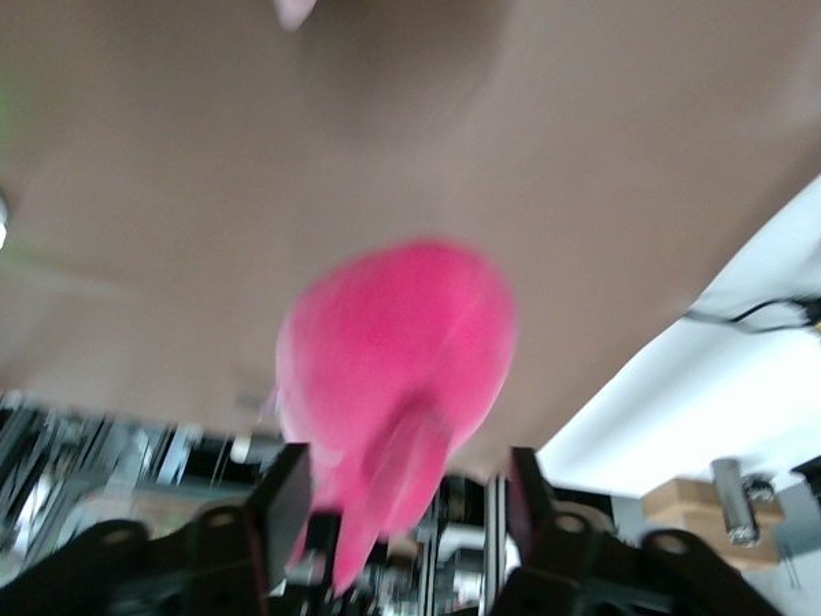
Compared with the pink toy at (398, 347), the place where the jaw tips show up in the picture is lower.
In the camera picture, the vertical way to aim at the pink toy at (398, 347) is up.
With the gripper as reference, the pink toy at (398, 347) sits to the left.
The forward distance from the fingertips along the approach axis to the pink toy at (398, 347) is 0.119 m.
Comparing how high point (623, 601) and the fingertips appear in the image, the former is lower.
